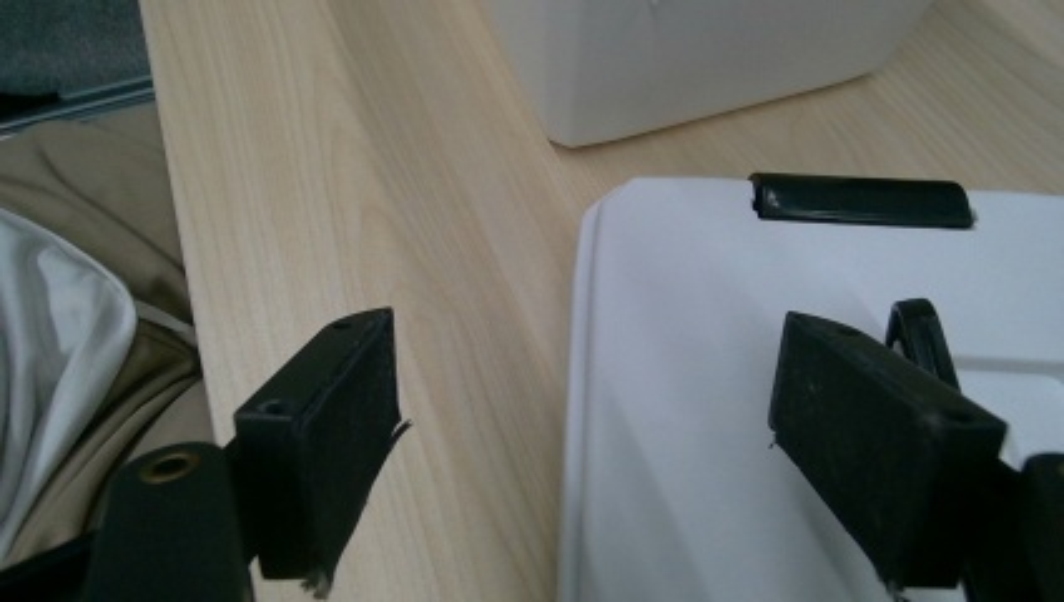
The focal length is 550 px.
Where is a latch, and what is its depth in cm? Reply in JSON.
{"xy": [861, 199], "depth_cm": 17.4}
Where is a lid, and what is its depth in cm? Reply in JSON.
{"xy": [701, 415], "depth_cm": 14.8}
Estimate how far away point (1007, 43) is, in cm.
25.1
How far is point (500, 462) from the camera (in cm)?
17.0
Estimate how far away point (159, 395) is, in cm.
27.6
